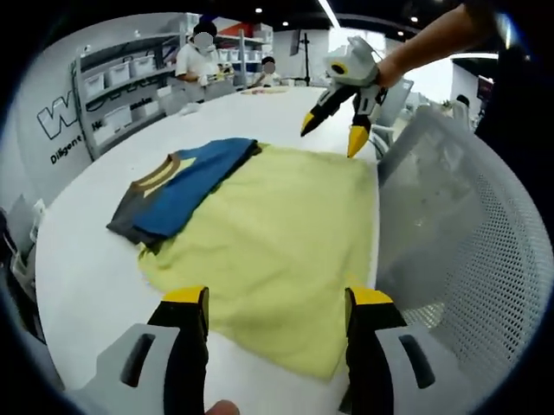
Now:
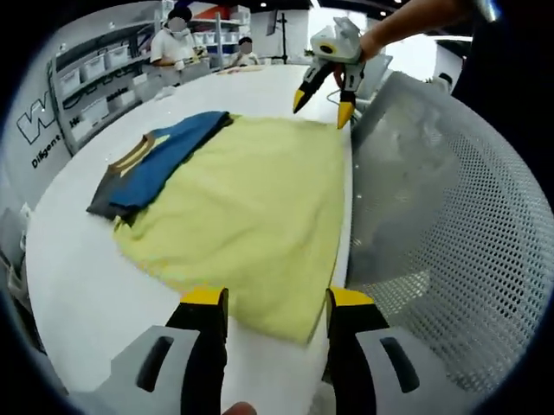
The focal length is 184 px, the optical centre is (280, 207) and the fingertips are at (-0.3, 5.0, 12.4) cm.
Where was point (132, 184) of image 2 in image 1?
[157, 209]
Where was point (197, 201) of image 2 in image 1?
[227, 235]
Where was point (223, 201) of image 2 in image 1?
[253, 238]
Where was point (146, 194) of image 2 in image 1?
[173, 223]
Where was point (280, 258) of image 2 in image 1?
[309, 301]
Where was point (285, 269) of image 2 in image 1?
[313, 311]
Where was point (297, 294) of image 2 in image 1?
[323, 336]
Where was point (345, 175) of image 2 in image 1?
[373, 216]
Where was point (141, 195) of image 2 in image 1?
[167, 223]
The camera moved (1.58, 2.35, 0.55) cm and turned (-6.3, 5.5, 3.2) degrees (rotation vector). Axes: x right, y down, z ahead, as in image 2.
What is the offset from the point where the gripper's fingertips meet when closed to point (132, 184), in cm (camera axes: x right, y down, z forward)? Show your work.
Match in image 1: (157, 209)
Lens distortion: too large to triangulate
Depth ≈ 22.0 cm
Right of the camera ≈ -23.5 cm
Down from the camera ≈ -3.6 cm
From the fingertips = (right, down, depth) - fingertips = (-23.5, -3.6, 22.0) - (-0.3, 5.0, 12.4) = (-23.2, -8.6, 9.6) cm
Between the fingers? no
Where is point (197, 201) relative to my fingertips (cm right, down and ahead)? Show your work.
Match in image 1: (227, 235)
Lens distortion: too large to triangulate
Depth ≈ 20.3 cm
Right of the camera ≈ -9.8 cm
Down from the camera ≈ -0.7 cm
From the fingertips = (right, down, depth) - fingertips = (-9.8, -0.7, 20.3) - (-0.3, 5.0, 12.4) = (-9.5, -5.7, 7.9) cm
Between the fingers? no
